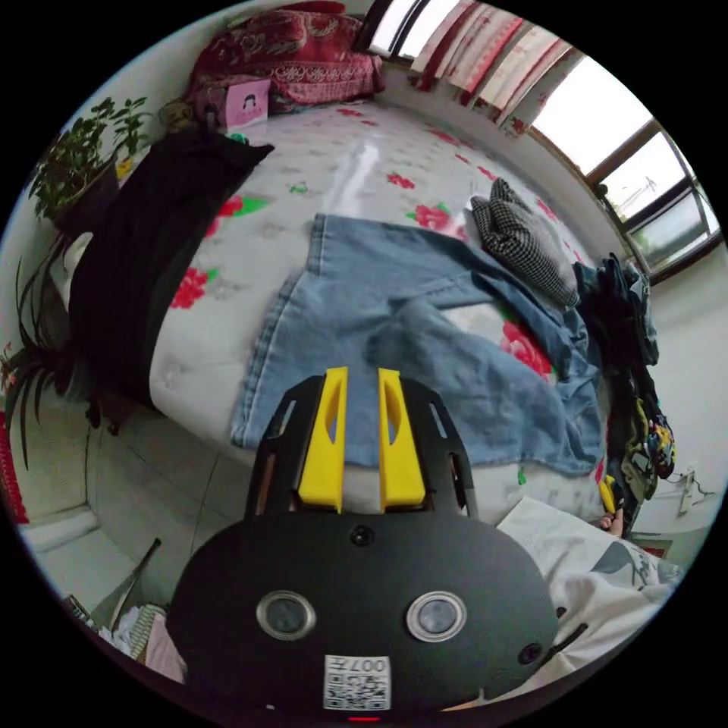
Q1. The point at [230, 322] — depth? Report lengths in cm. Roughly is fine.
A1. I'd estimate 22 cm.

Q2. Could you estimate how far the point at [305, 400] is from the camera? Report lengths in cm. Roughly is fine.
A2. 9 cm.

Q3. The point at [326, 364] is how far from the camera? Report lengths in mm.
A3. It's about 238 mm away.

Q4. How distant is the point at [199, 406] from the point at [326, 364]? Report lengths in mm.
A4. About 152 mm, straight-line.

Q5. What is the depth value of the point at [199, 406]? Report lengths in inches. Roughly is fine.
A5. Estimated at 7 in.

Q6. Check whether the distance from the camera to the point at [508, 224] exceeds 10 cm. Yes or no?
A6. Yes

